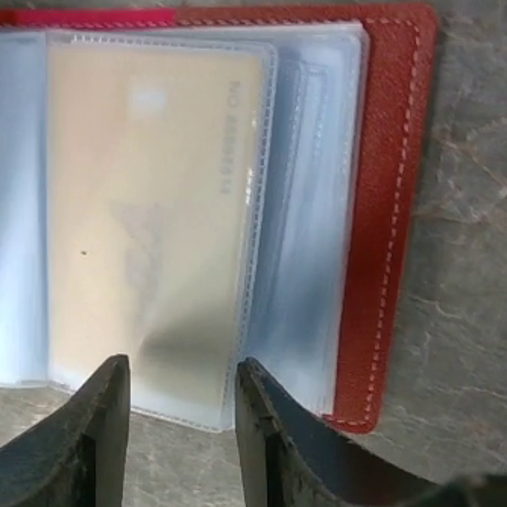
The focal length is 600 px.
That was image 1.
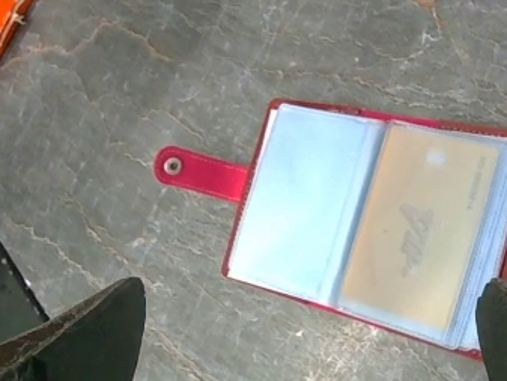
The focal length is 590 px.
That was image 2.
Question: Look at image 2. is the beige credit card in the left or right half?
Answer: right

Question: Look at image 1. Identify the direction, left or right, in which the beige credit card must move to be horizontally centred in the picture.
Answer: right

